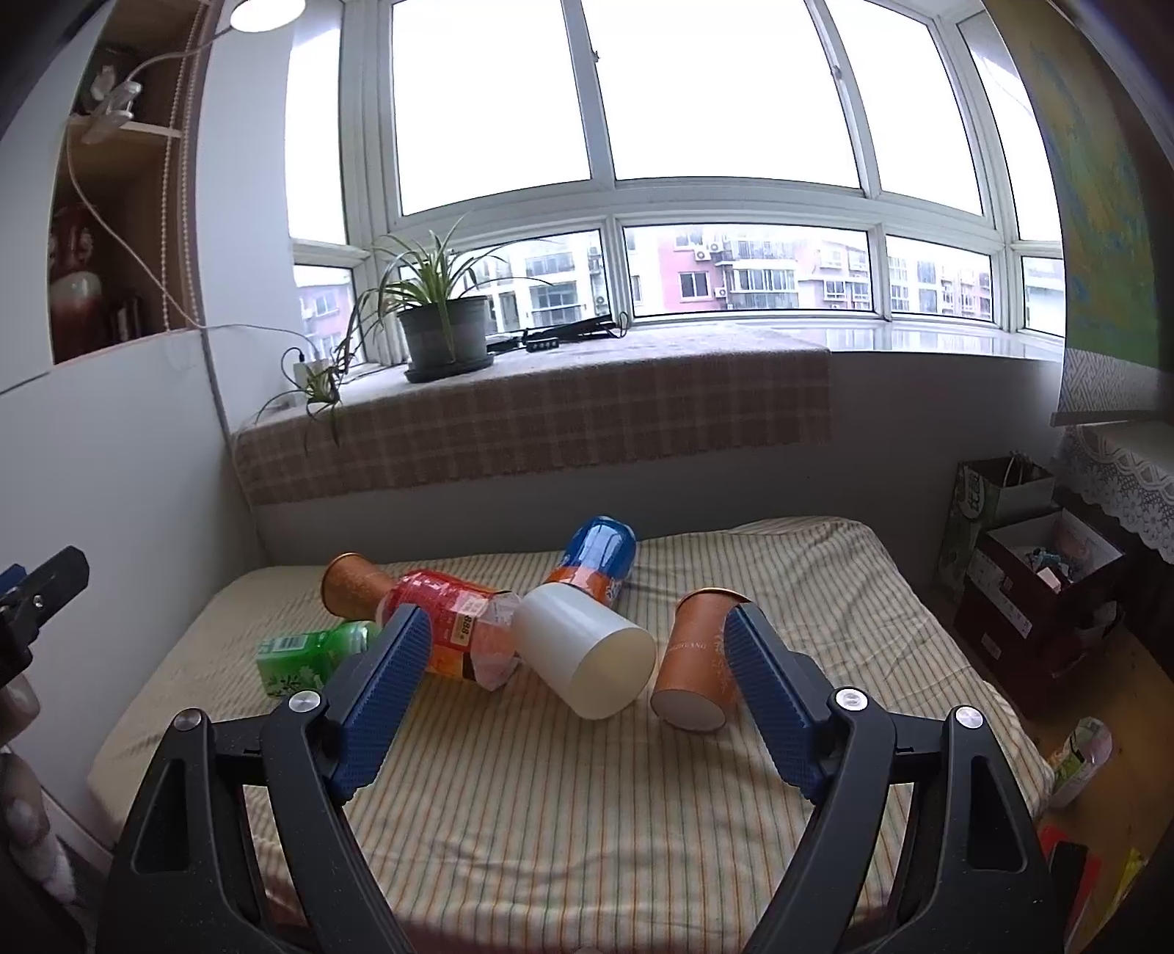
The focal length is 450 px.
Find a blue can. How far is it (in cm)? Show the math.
Location: (601, 551)
Opposite edges: (568, 544), (628, 574)
Size in the image = √((628 − 568)² + (574 − 544)²) = 67 px
True size ≈ 5.9 cm
Depth = focal length × true size ÷ size in the image = 450 × 5.9 ÷ 67 = 39.6 cm
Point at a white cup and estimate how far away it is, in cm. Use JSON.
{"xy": [588, 654], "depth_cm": 26.1}
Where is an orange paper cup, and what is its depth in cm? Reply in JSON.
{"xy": [695, 693], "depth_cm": 24.1}
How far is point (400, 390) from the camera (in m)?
0.58
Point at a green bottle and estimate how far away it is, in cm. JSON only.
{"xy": [291, 664], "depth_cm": 29.0}
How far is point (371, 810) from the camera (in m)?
0.22
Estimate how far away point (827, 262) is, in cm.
113.8
